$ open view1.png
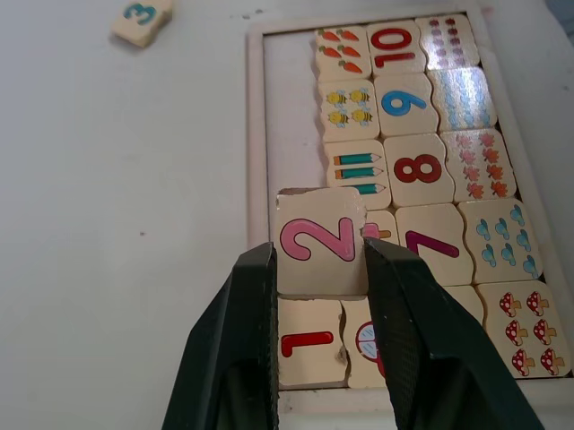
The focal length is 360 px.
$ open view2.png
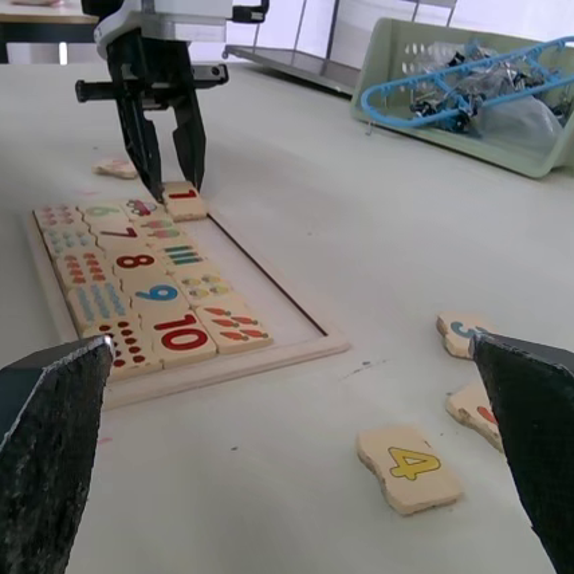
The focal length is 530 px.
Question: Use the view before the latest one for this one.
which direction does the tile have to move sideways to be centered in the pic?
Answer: left

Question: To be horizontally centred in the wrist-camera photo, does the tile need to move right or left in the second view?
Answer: left

